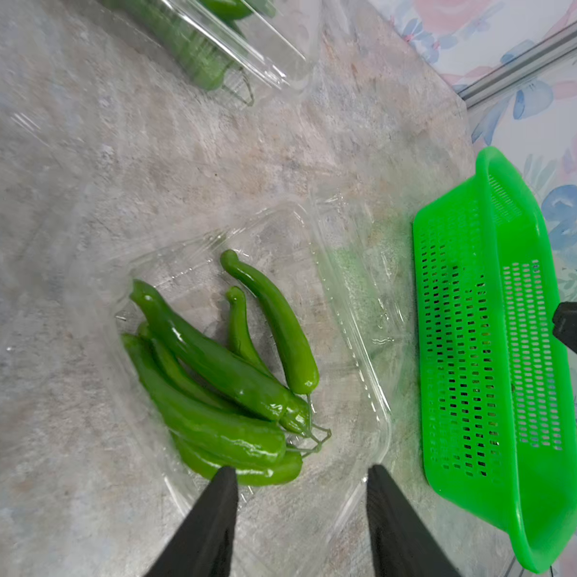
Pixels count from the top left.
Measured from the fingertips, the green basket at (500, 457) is 9.7 in away.
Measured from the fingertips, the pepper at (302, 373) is 4.5 in away.
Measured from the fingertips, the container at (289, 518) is 6.1 in away.
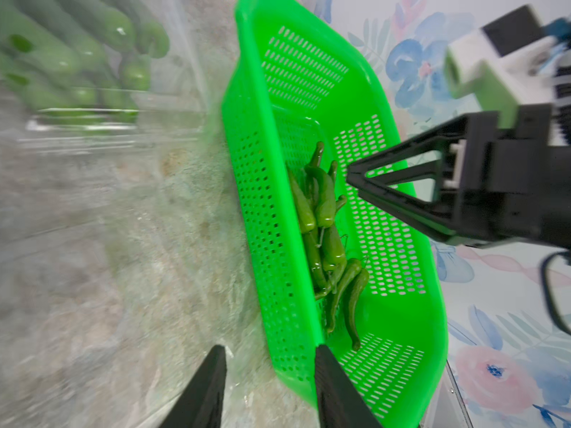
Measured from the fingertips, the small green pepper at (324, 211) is 6.7 in away.
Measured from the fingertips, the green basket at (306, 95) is 12.7 in away.
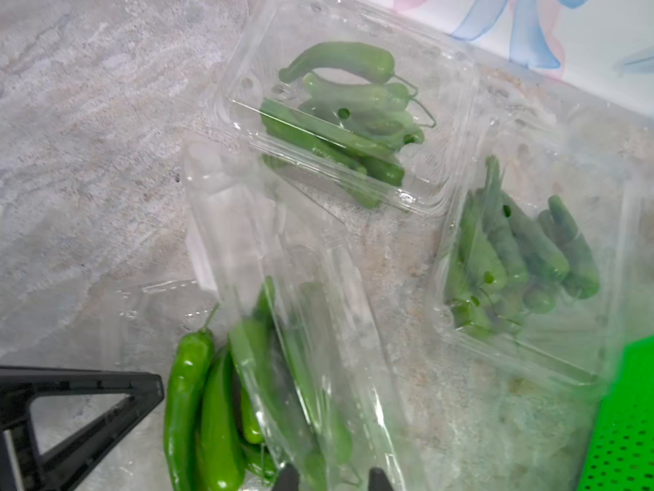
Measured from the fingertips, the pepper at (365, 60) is 11.1 in away.
